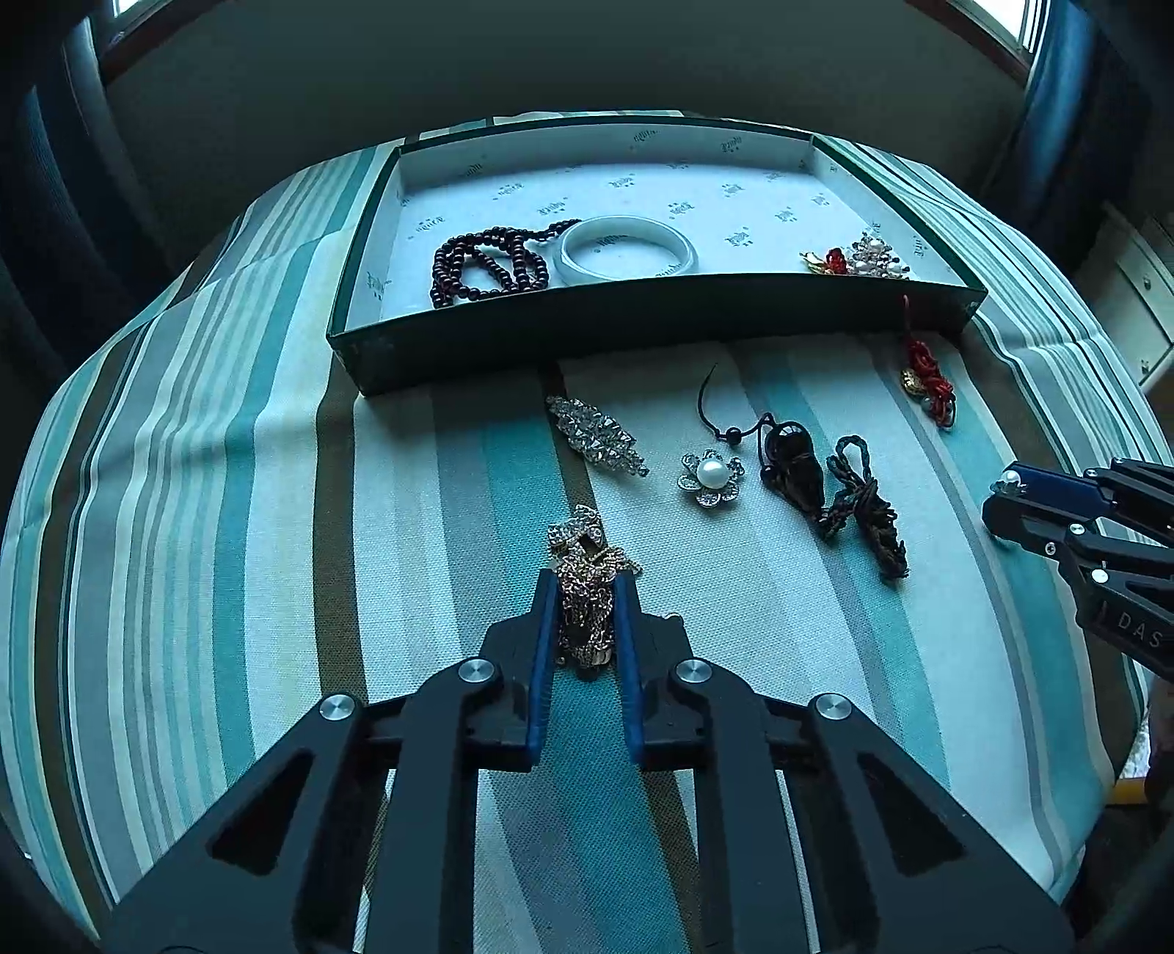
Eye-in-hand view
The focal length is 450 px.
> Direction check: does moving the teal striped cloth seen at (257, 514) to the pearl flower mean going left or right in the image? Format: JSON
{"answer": "right"}
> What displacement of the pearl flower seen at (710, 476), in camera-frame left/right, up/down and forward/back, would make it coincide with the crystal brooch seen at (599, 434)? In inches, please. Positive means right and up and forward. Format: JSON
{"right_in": -1.4, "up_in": 0.5, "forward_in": 0.2}
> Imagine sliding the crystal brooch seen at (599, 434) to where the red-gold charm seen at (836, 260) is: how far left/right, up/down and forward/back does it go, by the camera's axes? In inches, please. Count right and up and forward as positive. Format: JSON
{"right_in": 5.2, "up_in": 4.1, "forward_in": 2.0}
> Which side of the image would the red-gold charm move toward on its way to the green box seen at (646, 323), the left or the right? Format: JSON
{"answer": "left"}
